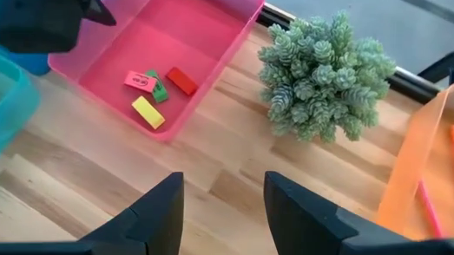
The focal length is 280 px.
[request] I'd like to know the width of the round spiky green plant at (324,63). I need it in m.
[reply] The round spiky green plant at (324,63): about 0.146m.
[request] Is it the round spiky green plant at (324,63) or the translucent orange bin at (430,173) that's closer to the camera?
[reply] The round spiky green plant is nearer the lens.
